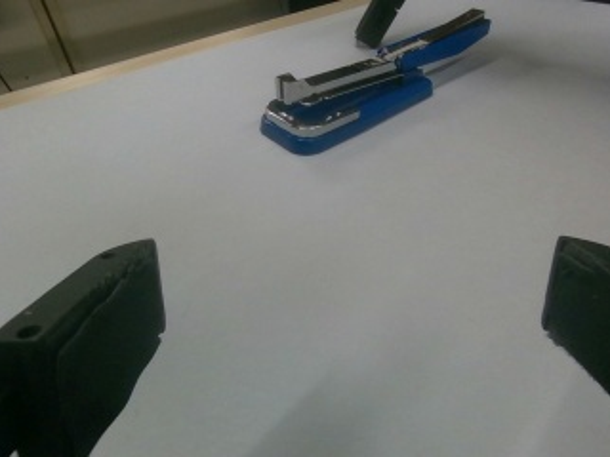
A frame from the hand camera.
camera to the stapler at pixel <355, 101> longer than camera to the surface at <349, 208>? Yes
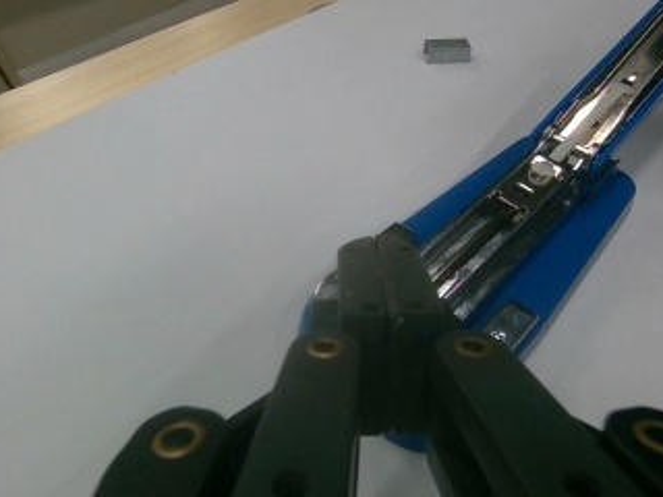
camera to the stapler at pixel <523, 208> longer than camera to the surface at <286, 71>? No
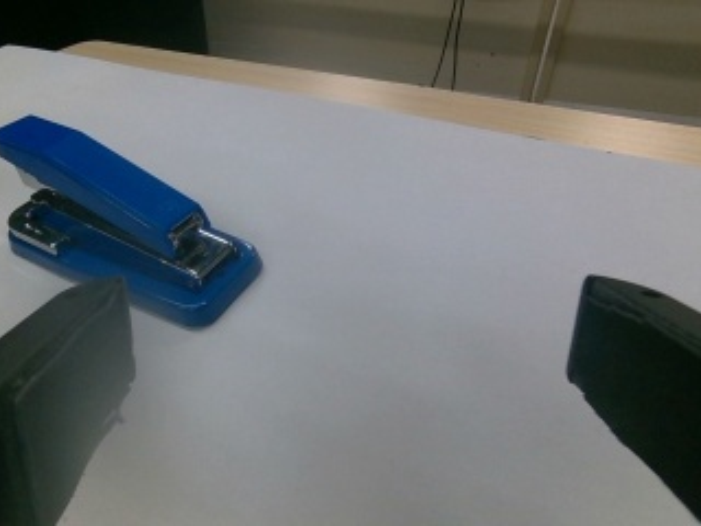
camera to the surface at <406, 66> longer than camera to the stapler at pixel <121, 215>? Yes
